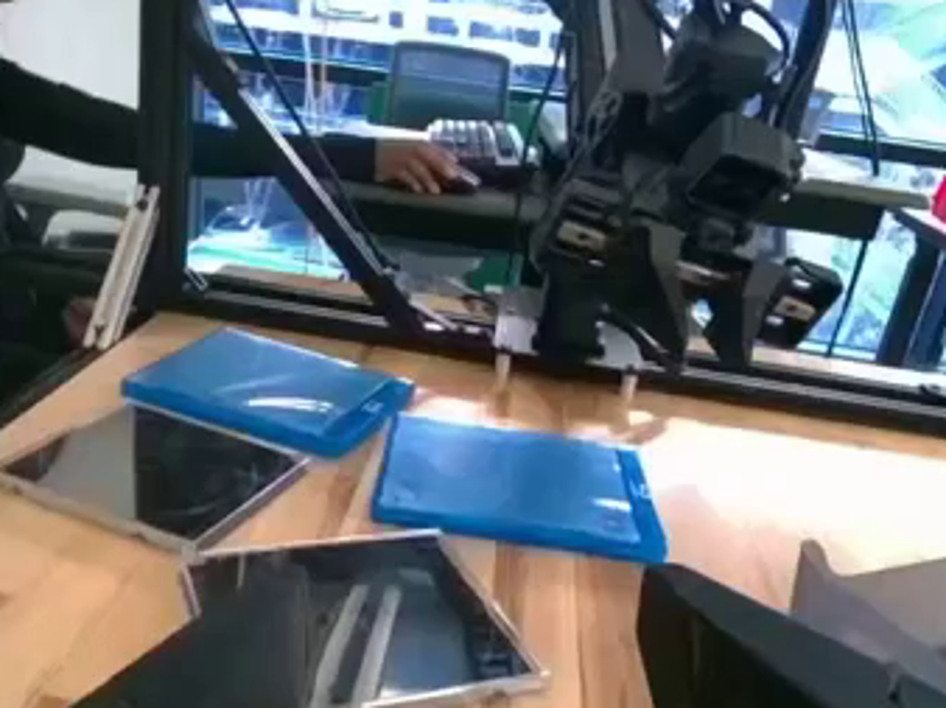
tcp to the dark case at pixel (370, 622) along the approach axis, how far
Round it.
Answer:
11 inches
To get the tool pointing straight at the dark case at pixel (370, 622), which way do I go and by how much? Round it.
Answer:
1 inch left / 7 inches down
